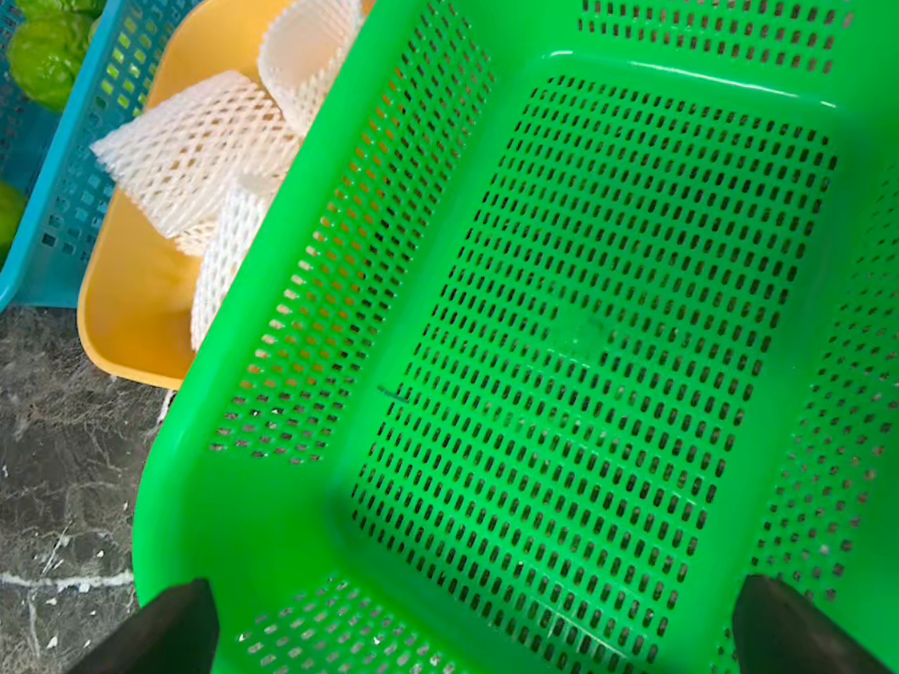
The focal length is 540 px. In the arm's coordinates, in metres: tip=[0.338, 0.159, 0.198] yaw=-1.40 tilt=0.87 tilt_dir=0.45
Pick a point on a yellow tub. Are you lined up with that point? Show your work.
Yellow tub: pixel (139, 284)
Going straight down, the gripper lands at: (587, 559)
Error right in the picture ≈ -0.271 m
Error up in the picture ≈ 0.148 m
Picture right, in the arm's axes = (cos(yaw), sin(yaw)) = (cos(-1.40), sin(-1.40)) = (0.170, -0.985)
Picture up, in the arm's axes = (-sin(yaw), cos(yaw)) = (0.985, 0.170)
Move = error right × picture right + error up × picture up = -0.271 × (0.170, -0.985) + 0.148 × (0.985, 0.170) = (0.100, 0.292) m
New position = tip + move = (0.338, 0.159) + (0.100, 0.292) = (0.438, 0.451) m
Distance to move = √(0.100² + 0.292²) = 0.309 m
Lined up (within 0.02 m)? 0.309 ≥ 0.02, so no
